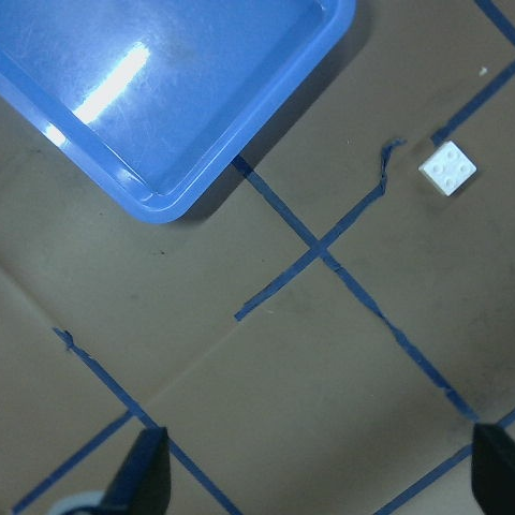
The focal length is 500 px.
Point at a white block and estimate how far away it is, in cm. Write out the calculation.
Pixel: (449, 166)
Endpoints: (433, 183), (463, 153)
Apparent size = √((463 − 433)² + (183 − 153)²) = 42 px
Physical size ≈ 3.3 cm
Distance = focal length × physical size ÷ apparent size = 500 × 3.3 ÷ 42 = 39.3 cm
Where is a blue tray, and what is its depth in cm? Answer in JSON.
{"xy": [151, 91], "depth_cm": 44.2}
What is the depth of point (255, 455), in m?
0.49
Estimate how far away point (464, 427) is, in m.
0.47
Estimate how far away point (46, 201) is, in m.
0.47
